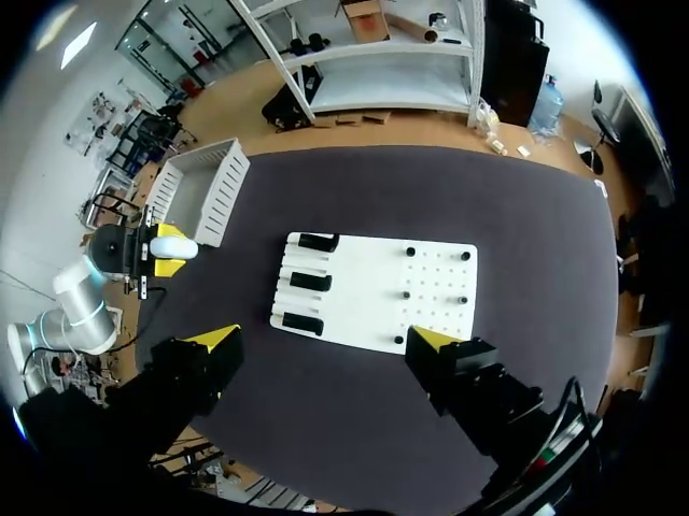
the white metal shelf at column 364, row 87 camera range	128.3 cm
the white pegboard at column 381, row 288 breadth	16.0 cm
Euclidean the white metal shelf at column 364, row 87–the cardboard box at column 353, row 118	26.2 cm
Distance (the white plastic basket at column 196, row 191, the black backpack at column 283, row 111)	129.3 cm
